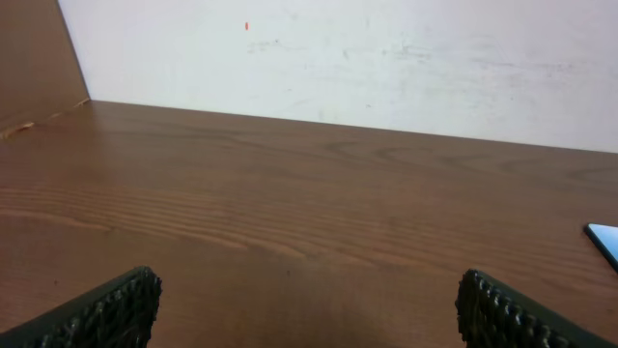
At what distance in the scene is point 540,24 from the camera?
0.49 metres

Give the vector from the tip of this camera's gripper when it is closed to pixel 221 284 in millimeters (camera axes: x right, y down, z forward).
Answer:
(-81, 67, 191)

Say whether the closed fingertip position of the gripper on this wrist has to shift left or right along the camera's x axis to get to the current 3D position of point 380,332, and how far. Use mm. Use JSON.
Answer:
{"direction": "right", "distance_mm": 58}

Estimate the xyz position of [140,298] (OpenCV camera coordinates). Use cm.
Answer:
(-4.8, 3.5, 8.8)

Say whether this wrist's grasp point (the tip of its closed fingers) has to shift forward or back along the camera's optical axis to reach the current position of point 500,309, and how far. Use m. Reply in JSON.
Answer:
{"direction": "back", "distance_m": 0.019}

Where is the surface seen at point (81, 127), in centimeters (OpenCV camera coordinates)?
(-40.0, -8.2, 54.0)

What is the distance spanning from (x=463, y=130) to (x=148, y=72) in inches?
24.13

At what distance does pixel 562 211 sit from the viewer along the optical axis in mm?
413

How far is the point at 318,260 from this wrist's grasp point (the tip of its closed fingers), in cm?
22.9

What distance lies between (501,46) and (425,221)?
13.59 inches

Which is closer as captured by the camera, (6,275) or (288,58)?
(6,275)

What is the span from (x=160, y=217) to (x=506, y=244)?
1.296ft

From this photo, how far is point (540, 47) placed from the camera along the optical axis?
19.87 inches

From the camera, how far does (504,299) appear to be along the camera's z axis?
0.246 ft

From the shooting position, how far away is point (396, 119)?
593mm

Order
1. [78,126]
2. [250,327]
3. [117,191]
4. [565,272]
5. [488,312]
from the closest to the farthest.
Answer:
1. [488,312]
2. [250,327]
3. [565,272]
4. [117,191]
5. [78,126]

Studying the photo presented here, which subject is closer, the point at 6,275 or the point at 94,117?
the point at 6,275

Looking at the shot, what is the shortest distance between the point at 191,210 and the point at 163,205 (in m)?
0.04

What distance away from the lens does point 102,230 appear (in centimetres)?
33.4

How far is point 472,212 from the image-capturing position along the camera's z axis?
1.311 ft

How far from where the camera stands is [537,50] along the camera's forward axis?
50.8 centimetres

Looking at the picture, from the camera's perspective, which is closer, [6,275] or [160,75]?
[6,275]

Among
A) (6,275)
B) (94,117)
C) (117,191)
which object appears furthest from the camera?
(94,117)

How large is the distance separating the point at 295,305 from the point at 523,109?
0.54 m

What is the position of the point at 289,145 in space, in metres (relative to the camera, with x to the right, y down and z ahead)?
(-0.037, -0.048, 0.524)

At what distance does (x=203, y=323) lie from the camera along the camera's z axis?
0.832ft

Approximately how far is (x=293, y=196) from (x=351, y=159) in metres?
0.14
